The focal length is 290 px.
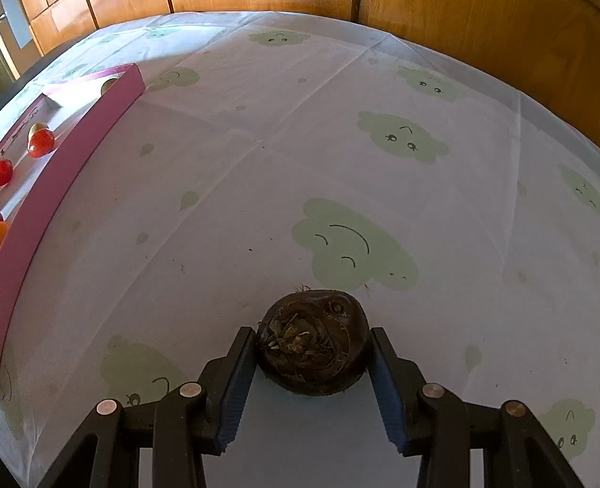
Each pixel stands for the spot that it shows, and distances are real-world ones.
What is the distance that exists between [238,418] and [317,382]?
3.2cm

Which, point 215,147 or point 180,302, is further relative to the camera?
point 215,147

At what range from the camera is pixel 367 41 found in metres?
0.257

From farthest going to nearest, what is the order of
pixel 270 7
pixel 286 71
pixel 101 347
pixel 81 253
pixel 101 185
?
pixel 270 7
pixel 286 71
pixel 101 185
pixel 81 253
pixel 101 347

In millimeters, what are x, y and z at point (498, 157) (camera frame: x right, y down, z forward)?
(151, -69, 179)

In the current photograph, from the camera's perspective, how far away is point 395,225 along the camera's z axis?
15.1cm

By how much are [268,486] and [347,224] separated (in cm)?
13.4

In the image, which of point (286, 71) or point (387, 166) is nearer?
point (387, 166)

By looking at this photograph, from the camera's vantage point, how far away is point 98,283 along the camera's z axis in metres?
0.134

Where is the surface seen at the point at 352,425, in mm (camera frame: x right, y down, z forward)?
(22, 77, 105)

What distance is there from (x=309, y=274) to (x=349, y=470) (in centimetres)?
9.3

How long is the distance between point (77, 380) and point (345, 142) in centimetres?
21.3

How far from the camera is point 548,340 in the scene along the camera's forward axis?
116mm

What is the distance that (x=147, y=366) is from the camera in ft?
0.378

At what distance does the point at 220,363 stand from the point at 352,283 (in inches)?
2.86

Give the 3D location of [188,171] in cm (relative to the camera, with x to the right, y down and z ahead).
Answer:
(-6.9, -4.5, 16.9)

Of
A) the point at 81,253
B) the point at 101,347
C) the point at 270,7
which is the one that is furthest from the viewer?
the point at 270,7

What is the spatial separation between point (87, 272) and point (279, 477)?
0.484 ft

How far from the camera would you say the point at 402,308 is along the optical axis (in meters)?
0.130

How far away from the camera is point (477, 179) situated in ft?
0.549

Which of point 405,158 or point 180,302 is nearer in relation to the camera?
point 180,302

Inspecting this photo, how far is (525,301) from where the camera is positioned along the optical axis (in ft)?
0.420

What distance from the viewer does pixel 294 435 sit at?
103 mm
